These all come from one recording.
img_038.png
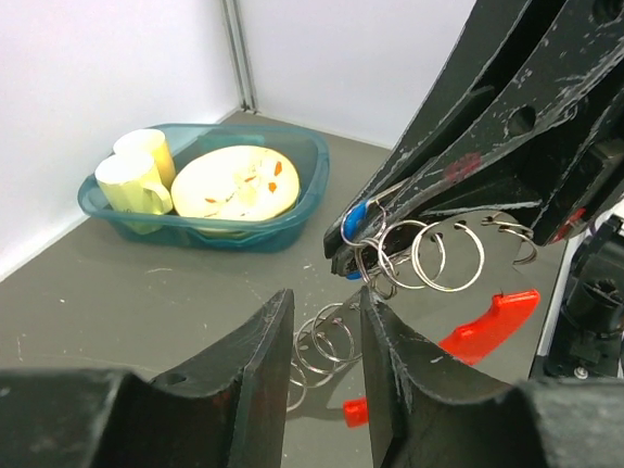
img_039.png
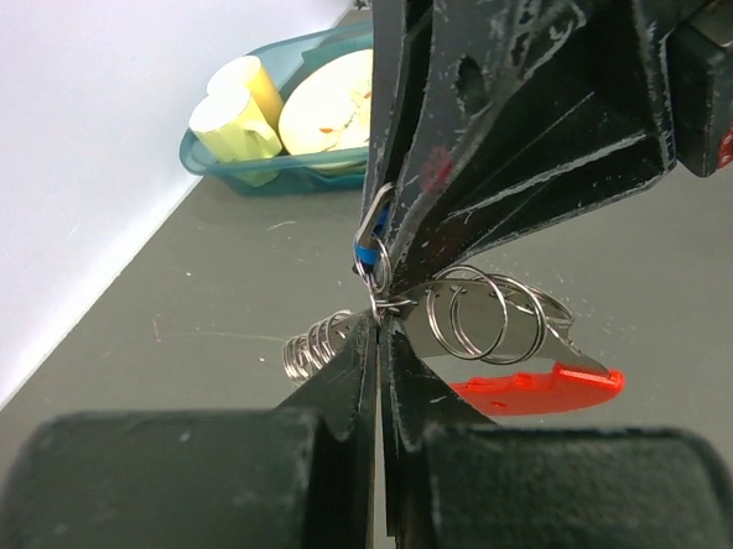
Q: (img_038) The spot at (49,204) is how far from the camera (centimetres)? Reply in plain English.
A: About 70cm.
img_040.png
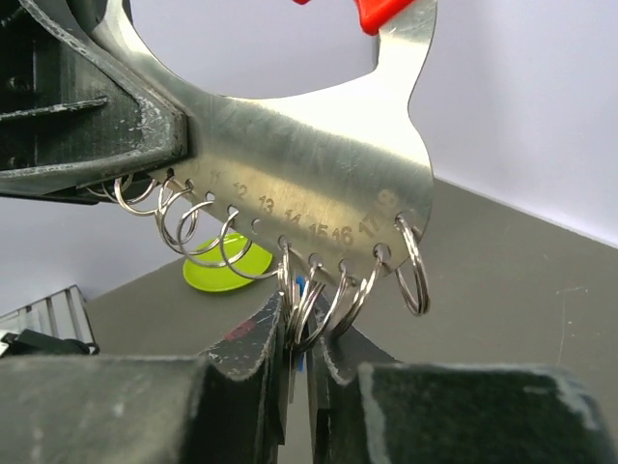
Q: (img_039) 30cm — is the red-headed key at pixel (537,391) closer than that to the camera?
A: Yes.
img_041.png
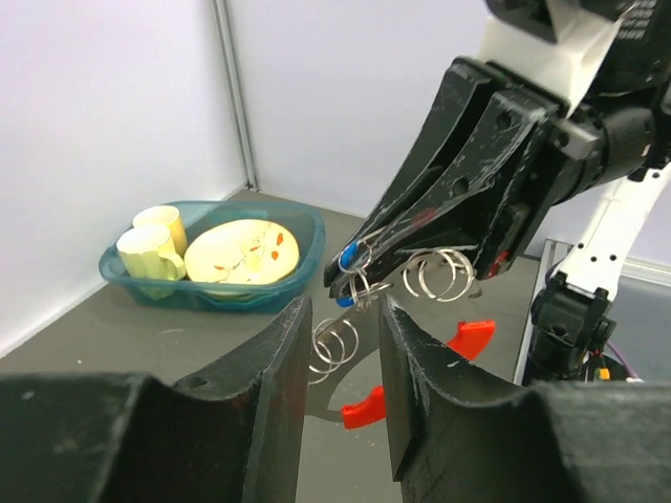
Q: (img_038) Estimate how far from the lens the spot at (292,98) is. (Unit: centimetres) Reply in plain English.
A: Close to 94cm.
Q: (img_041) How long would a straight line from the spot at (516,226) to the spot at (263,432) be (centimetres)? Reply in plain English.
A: Straight line: 18cm.
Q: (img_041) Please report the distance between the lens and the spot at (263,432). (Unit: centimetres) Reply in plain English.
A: 6cm or so.
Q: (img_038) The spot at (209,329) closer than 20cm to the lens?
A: No.
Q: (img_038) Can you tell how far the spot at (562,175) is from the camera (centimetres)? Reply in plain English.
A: Roughly 14cm from the viewpoint.
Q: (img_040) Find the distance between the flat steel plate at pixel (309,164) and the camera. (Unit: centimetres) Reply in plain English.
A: It's about 11cm away.
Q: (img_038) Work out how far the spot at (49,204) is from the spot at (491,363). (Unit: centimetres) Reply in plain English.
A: I'd say 70cm.
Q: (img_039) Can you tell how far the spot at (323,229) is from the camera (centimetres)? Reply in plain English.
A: About 57cm from the camera.
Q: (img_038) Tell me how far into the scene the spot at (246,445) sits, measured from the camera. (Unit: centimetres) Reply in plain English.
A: Its depth is about 6cm.
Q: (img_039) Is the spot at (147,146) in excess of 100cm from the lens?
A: No.
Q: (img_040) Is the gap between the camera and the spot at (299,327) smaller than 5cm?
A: No.
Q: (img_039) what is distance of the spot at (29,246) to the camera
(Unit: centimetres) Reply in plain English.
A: About 61cm from the camera.
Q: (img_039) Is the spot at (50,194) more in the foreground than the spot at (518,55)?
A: No.
